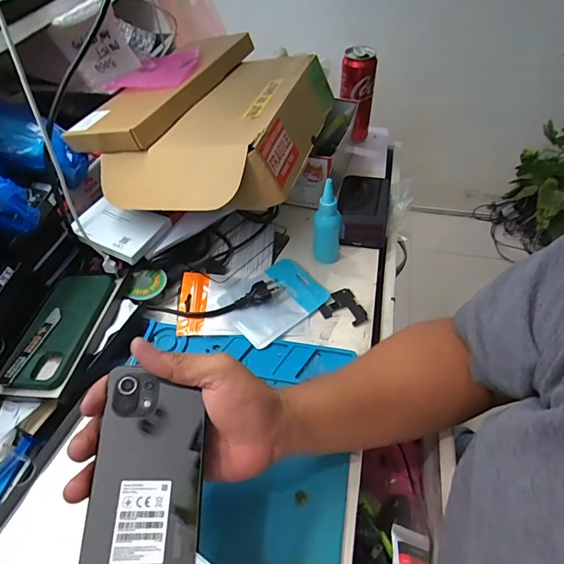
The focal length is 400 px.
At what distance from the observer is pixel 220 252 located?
557 millimetres

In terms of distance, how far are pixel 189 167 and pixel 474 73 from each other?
1.134m

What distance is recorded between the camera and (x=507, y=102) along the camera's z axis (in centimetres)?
127.4

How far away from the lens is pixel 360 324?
0.480 metres

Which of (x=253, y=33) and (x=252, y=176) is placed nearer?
(x=252, y=176)

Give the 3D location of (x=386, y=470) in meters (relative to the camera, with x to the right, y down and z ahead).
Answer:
(0.123, 0.222, 0.467)

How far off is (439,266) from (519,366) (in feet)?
4.541

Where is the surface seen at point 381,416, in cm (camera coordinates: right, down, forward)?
(8.7, 11.7, 34.5)

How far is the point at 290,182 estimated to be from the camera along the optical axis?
0.452 m

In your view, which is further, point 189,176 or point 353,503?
point 189,176

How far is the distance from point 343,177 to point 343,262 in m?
0.187

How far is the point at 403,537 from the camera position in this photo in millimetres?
370

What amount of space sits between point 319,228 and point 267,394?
0.262 meters

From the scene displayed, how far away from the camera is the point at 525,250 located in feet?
4.778

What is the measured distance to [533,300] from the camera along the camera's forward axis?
30.3 cm

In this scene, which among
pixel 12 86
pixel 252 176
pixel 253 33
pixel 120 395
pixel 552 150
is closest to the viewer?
pixel 120 395

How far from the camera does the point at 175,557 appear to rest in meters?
0.262

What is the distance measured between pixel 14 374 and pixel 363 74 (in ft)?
2.089

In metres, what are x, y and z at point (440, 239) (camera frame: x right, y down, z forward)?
(0.639, -0.172, 1.597)

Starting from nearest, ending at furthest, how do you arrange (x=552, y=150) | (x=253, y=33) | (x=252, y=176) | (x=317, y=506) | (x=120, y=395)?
(x=120, y=395)
(x=317, y=506)
(x=252, y=176)
(x=253, y=33)
(x=552, y=150)

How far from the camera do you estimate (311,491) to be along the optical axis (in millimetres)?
366

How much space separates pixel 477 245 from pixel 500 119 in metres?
0.459
